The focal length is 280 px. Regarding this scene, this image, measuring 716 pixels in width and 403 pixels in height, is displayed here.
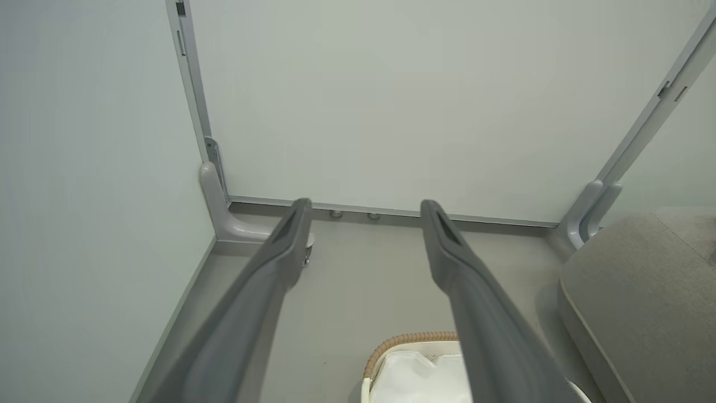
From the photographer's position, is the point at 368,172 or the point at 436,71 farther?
the point at 368,172

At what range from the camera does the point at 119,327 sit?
321mm

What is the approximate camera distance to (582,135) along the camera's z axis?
0.623 meters

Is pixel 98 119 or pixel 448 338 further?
pixel 448 338

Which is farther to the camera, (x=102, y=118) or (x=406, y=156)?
(x=406, y=156)

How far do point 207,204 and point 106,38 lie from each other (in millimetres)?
324

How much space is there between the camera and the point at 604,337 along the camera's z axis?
1.470ft

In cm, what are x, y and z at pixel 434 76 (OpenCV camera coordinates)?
(15.0, -22.8, 53.5)

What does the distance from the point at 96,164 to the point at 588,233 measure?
107.3cm

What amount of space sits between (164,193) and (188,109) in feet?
0.466

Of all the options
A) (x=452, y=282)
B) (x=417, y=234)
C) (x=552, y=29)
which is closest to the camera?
(x=452, y=282)

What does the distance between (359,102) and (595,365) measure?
66.4 centimetres

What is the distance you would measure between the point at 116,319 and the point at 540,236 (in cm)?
101.9

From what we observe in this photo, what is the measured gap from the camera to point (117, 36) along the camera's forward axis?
0.894 feet

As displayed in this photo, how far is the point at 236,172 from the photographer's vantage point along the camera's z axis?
25.60 inches

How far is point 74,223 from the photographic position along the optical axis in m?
0.248

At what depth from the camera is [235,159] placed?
62.9cm

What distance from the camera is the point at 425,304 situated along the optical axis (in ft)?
2.006

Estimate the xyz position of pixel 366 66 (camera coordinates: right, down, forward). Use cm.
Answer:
(1.5, -24.0, 51.8)

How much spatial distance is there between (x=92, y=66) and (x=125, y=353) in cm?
34.5

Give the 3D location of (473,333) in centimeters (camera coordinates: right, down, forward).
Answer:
(2.7, 3.3, 6.3)

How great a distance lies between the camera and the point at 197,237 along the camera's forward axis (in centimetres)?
50.5

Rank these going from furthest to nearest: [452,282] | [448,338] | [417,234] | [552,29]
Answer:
[417,234]
[552,29]
[448,338]
[452,282]
